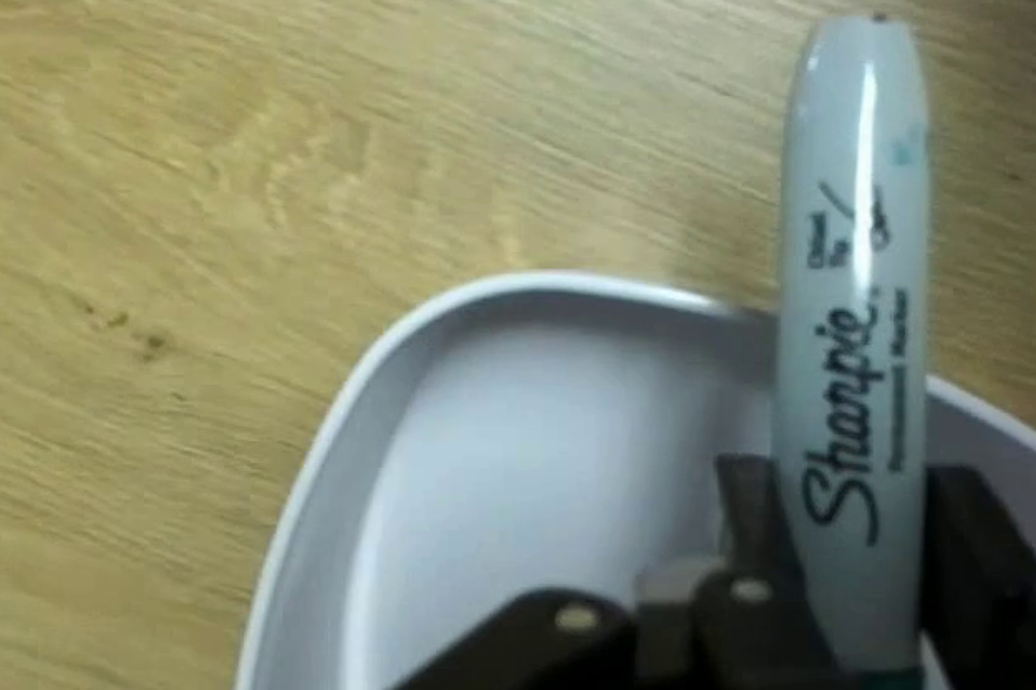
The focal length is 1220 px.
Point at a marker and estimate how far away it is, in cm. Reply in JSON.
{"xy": [849, 397], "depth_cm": 16.1}
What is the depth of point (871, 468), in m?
0.16
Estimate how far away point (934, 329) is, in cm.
29.1
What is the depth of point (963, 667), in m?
0.15
